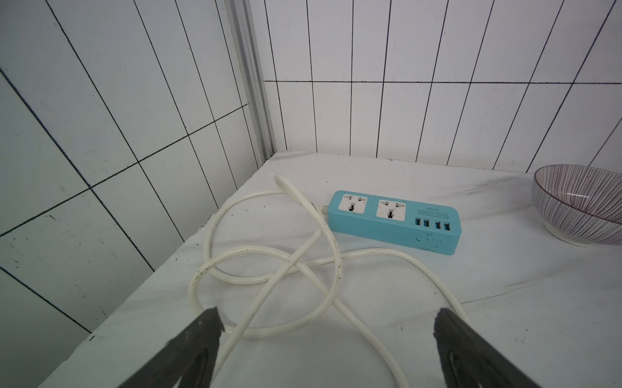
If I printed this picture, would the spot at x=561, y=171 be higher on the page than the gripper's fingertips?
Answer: Yes
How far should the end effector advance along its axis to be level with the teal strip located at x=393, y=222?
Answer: 14.9 cm
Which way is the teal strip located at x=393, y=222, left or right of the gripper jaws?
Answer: Right
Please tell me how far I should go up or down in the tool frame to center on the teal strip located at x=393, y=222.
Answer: 5.2 cm down
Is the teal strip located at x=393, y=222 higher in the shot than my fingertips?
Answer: Yes
